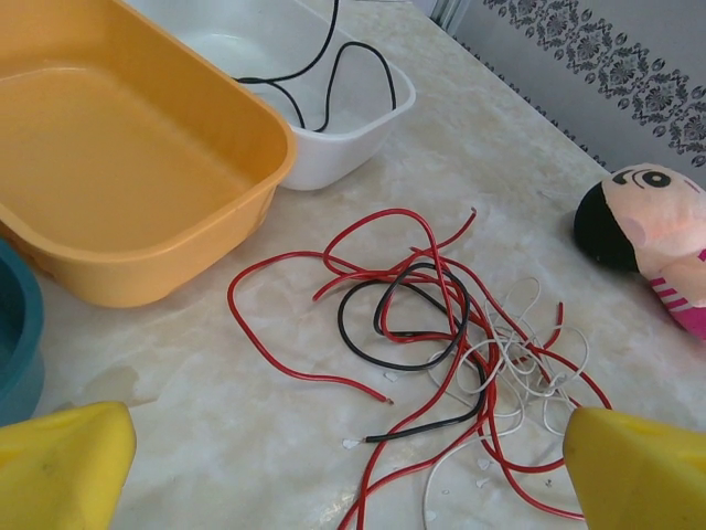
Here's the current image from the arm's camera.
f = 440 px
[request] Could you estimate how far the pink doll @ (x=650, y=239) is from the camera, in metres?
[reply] 0.35
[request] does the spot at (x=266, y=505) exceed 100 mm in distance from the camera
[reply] yes
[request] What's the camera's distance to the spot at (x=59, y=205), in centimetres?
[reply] 27
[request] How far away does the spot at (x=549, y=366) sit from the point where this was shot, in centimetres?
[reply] 31
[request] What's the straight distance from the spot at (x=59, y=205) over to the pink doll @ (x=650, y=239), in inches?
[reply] 17
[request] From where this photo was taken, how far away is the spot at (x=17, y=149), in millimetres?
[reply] 281
